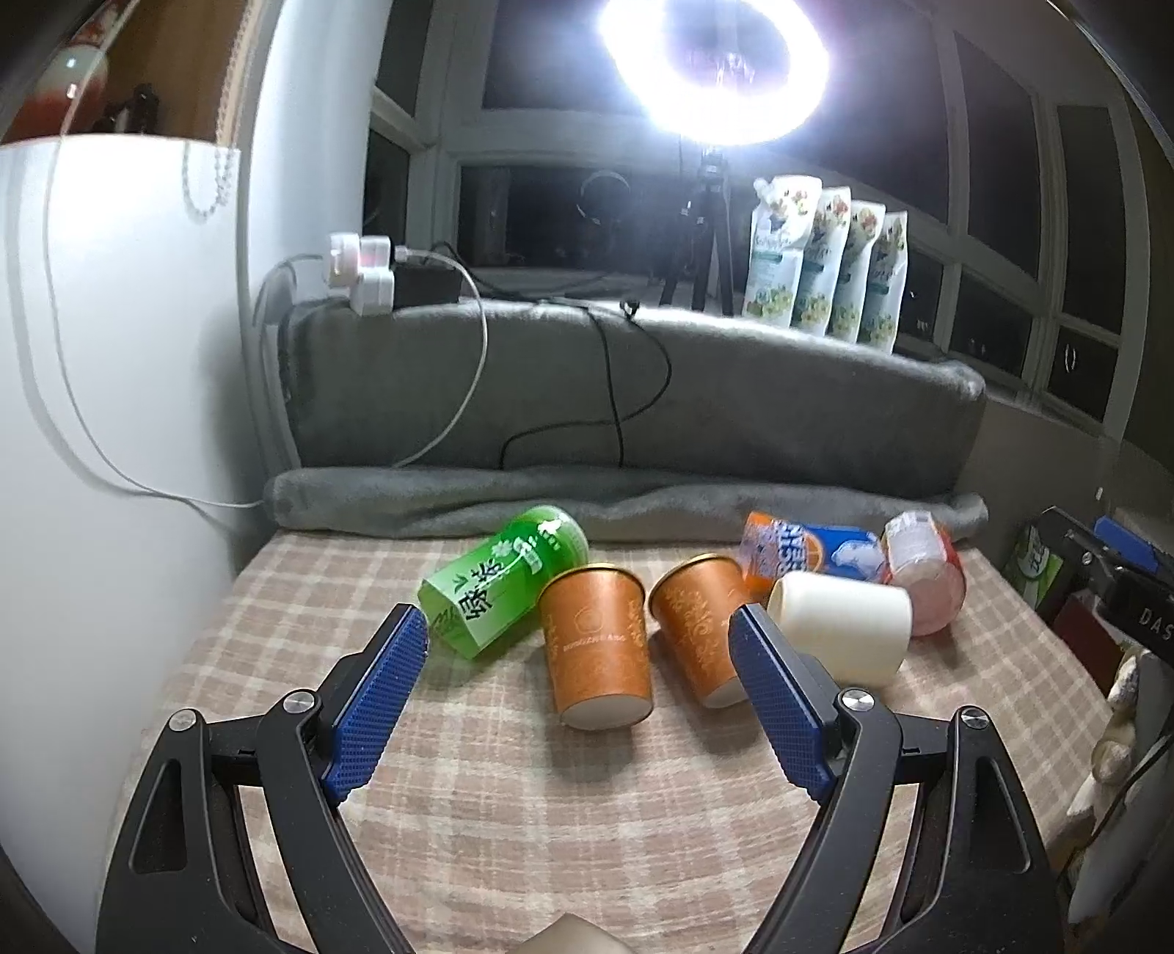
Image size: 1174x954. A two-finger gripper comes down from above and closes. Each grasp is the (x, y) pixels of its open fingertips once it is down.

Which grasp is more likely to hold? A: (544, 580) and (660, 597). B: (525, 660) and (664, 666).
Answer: B

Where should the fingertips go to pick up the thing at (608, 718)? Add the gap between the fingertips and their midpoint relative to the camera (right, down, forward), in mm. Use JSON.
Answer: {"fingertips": [[527, 653], [662, 650]], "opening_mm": 80, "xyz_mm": [10, 96, 250]}

